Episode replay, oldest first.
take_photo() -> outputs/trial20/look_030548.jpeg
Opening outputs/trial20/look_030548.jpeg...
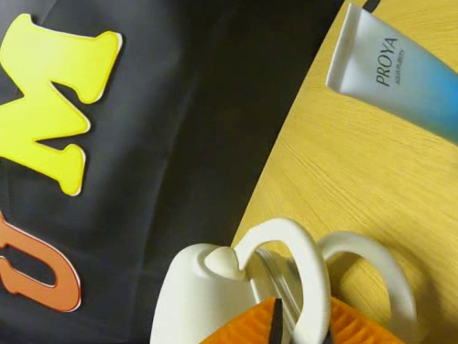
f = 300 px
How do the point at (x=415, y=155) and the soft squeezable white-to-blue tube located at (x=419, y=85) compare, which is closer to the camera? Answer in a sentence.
The closer one is the soft squeezable white-to-blue tube located at (x=419, y=85).

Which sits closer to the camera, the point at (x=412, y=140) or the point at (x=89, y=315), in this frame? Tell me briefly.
The point at (x=412, y=140), I think.

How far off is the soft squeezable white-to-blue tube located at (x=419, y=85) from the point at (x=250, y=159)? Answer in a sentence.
The distance is about 0.421 meters.

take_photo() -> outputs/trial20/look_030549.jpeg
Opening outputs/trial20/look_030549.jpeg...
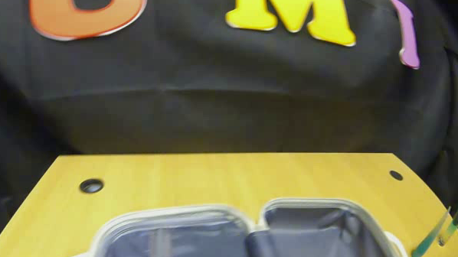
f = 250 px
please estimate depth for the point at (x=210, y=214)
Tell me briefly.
Somewhere near 0.293 meters.

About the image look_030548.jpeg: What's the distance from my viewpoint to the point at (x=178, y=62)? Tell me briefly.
0.456 meters from the camera.

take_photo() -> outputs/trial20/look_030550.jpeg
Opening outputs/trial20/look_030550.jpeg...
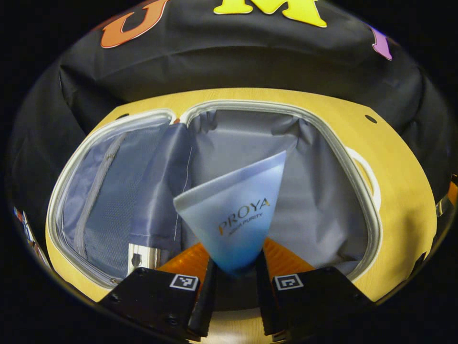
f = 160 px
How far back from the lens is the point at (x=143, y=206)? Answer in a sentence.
Its depth is about 0.107 meters.

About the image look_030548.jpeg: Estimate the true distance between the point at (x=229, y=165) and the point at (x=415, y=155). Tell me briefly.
Around 0.353 meters, point to point.

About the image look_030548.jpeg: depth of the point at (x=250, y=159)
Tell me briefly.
0.512 meters, roughly.

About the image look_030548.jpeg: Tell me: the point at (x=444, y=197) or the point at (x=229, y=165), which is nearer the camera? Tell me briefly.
The point at (x=444, y=197).

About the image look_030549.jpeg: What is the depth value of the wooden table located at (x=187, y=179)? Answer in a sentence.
That's 0.435 meters.

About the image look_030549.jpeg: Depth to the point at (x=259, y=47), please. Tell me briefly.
0.508 meters, roughly.

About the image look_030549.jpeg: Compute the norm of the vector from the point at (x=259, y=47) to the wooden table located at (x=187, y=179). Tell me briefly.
Roughly 0.352 meters.

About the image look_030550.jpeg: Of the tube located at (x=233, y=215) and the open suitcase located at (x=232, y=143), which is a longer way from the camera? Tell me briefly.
Probably the open suitcase.

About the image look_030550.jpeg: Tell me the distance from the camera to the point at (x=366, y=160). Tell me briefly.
Maybe 0.211 meters.

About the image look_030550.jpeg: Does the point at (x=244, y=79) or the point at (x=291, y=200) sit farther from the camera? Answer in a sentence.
My answer is the point at (x=244, y=79).

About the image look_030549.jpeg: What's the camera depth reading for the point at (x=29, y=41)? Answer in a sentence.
The camera is 0.358 meters from the point at (x=29, y=41).

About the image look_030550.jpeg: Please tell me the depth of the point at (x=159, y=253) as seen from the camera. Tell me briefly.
0.089 meters.

